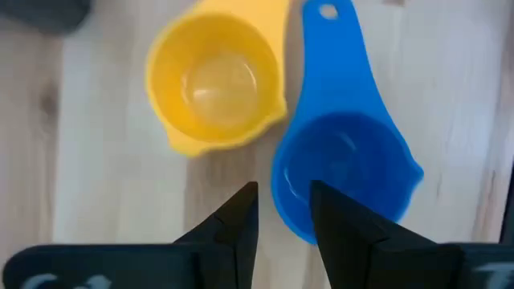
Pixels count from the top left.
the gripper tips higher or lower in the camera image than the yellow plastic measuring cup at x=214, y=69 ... lower
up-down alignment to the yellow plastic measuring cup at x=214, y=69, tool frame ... 5cm up
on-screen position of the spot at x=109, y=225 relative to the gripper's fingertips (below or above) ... below
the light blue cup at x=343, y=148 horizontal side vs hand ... right
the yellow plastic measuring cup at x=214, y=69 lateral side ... left
